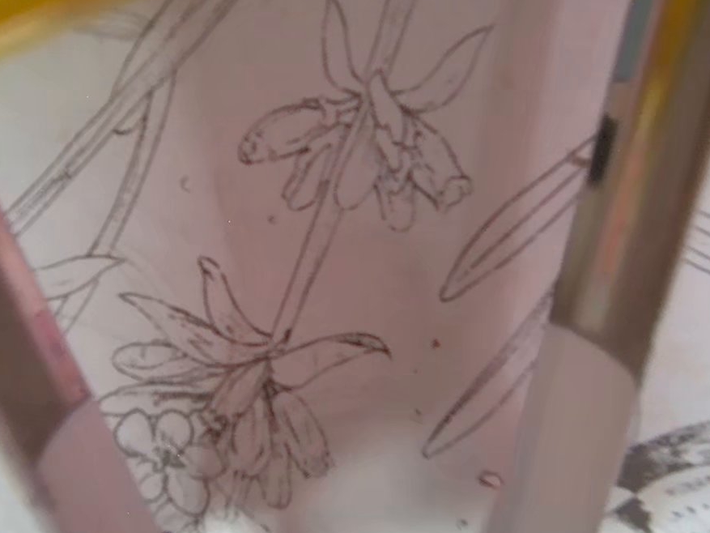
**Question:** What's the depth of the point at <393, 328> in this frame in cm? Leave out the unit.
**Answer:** 10.2

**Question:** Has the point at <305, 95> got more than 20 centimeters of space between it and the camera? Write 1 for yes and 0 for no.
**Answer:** 0

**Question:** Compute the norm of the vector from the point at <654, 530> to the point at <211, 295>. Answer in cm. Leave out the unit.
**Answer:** 9.9

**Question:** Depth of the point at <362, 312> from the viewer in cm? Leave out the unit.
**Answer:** 10.1

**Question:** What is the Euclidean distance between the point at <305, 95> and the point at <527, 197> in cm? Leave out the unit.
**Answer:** 4.3

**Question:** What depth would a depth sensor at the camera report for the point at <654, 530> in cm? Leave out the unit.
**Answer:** 11.1

